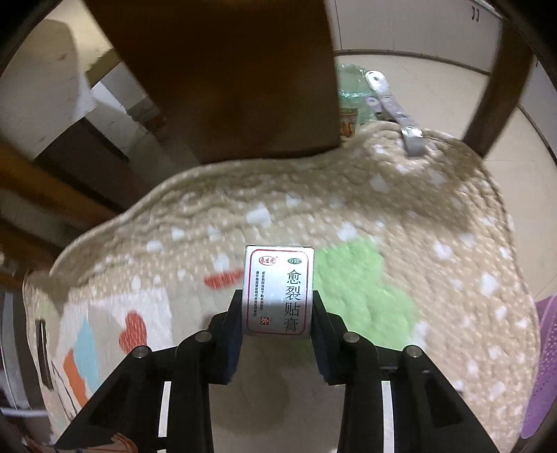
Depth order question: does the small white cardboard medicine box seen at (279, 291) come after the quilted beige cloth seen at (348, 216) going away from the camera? No.
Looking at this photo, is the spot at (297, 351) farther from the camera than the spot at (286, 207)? No.
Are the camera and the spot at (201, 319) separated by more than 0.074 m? Yes.
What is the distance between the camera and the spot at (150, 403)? About 0.044 m.
